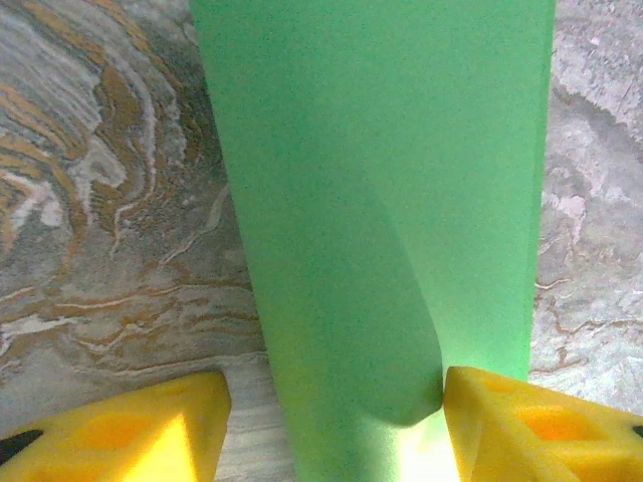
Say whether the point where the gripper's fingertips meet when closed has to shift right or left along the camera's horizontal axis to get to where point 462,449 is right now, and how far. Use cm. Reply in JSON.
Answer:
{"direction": "right", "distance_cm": 2.7}

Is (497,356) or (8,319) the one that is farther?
(497,356)

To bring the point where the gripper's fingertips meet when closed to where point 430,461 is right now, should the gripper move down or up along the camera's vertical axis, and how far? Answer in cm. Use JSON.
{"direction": "down", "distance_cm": 2.9}

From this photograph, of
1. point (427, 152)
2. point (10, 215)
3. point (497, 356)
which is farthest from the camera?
point (497, 356)

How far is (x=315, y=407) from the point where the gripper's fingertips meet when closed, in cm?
0.9

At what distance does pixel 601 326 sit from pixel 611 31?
0.104m

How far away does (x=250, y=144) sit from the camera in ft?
0.250

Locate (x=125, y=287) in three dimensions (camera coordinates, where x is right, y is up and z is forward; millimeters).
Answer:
(-40, -9, 77)

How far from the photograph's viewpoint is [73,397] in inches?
3.13

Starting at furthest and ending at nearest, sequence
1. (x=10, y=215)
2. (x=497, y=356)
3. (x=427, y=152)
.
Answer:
(x=497, y=356)
(x=427, y=152)
(x=10, y=215)

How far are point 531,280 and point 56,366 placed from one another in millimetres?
126

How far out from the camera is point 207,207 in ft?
0.259

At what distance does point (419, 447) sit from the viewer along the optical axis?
10.9 centimetres

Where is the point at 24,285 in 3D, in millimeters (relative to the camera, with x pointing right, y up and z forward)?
(-54, -8, 70)

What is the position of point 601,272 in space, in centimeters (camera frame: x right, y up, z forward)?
(9.9, -1.1, 14.0)

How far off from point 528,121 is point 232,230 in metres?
0.080

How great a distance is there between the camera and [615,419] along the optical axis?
0.212 ft

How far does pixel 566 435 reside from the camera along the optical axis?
2.75 inches

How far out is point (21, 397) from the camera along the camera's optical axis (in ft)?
0.248

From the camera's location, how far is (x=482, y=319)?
0.369 ft

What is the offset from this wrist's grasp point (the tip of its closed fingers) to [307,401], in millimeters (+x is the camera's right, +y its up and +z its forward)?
(-6, -5, 5)

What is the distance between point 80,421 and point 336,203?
61 millimetres

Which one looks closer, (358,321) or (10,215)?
(10,215)

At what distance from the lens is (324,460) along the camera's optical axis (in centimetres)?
10.3

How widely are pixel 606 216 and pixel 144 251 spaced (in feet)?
0.464

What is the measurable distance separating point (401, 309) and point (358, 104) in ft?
0.159

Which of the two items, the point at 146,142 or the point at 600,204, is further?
the point at 600,204
